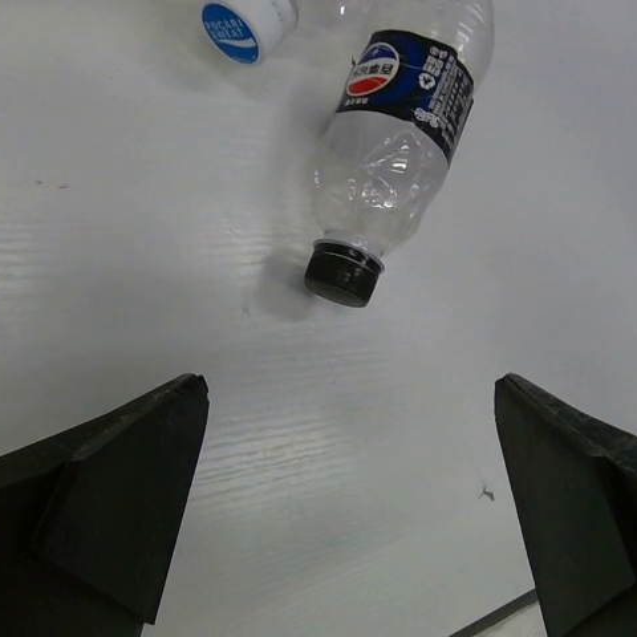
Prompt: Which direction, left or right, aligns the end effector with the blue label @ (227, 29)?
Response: Left.

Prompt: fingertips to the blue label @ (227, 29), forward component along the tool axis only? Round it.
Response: 5 inches.

